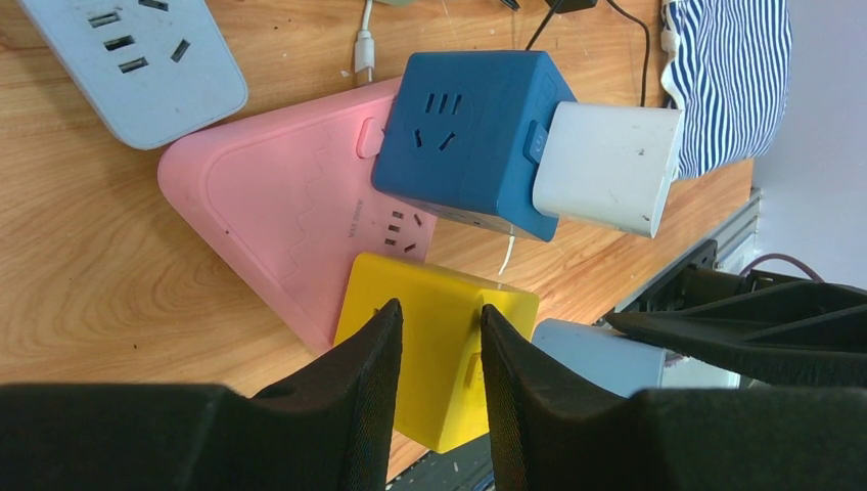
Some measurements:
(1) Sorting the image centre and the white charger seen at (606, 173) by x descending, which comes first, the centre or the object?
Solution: The object
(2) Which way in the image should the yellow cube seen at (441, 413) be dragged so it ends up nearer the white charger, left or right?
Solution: Right
